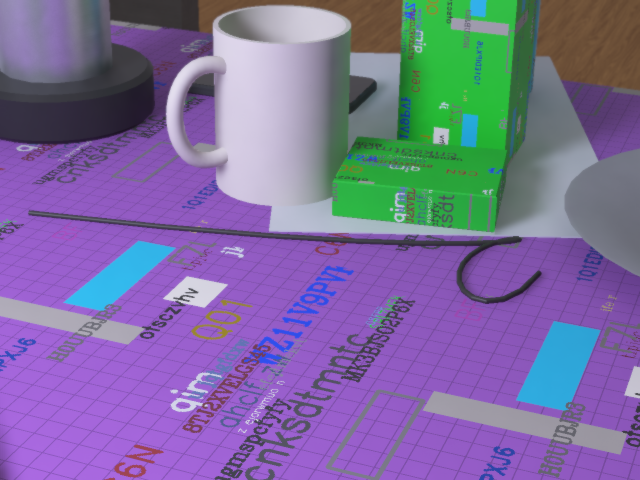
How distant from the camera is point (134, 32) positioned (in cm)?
110.7

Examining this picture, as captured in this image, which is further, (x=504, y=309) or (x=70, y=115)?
(x=70, y=115)

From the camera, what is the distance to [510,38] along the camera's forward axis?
79.2 cm

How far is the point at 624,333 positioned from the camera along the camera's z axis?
651 mm

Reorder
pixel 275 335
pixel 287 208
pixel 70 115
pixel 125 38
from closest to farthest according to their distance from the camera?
pixel 275 335 < pixel 287 208 < pixel 70 115 < pixel 125 38

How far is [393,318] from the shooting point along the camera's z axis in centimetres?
66.1

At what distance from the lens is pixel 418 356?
0.628 metres

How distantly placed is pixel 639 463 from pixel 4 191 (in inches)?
16.93

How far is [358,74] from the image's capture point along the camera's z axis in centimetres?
101.1

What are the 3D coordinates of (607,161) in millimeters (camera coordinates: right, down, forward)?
(178, -49, 808)

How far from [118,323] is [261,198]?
160mm

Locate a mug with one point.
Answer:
(272, 104)

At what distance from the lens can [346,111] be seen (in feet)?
2.585

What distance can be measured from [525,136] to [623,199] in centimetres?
13.6

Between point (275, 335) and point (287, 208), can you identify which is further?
point (287, 208)

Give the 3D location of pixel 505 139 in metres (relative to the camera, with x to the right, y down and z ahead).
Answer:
(0.117, -0.063, 0.820)

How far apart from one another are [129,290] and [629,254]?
267 mm

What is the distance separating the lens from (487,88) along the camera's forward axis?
0.810m
